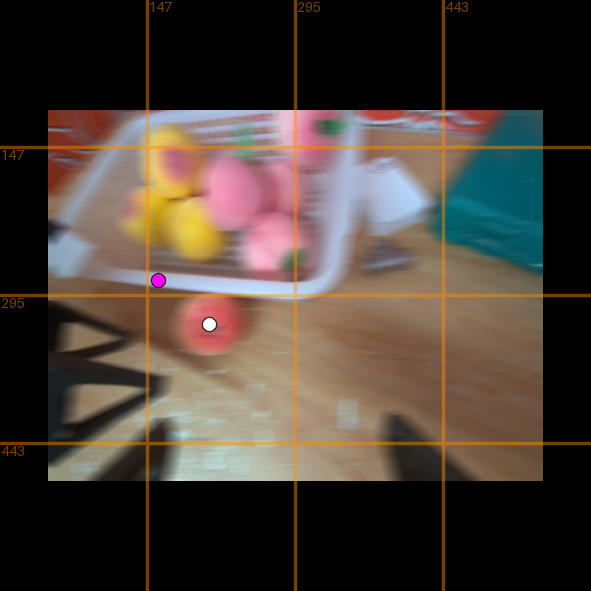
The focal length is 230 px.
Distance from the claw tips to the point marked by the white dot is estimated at 6.3 inches.
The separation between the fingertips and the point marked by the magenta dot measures 7.1 inches.
